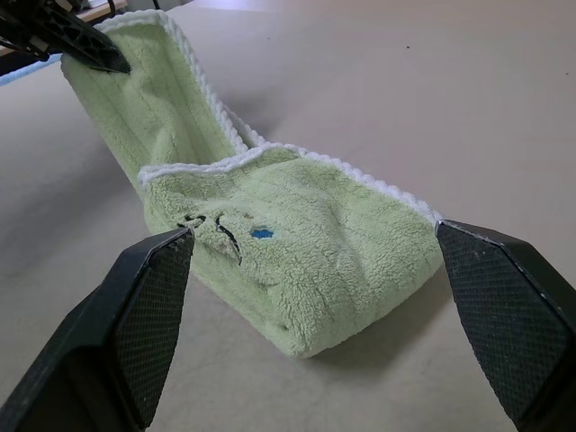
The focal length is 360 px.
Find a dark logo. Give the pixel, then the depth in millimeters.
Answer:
(220, 229), 157 millimeters

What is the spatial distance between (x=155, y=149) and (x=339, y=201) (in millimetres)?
148

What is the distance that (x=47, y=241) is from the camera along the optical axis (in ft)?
0.82

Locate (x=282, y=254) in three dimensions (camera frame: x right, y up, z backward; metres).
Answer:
(-0.001, -0.016, -0.148)

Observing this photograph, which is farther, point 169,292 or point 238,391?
point 238,391

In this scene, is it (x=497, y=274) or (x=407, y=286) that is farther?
(x=407, y=286)

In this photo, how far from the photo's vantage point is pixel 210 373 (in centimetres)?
16.1

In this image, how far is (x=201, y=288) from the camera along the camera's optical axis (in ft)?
0.65

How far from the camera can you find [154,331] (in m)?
0.07

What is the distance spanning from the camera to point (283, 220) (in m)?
0.16

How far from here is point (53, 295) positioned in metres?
0.21

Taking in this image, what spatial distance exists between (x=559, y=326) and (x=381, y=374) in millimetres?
100

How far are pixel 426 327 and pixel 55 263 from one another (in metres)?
0.23

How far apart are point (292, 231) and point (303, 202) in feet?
0.07

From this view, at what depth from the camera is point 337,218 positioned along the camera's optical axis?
6.79 inches

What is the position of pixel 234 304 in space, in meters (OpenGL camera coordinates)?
(-0.023, -0.041, -0.164)

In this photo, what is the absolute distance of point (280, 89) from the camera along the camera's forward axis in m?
0.35
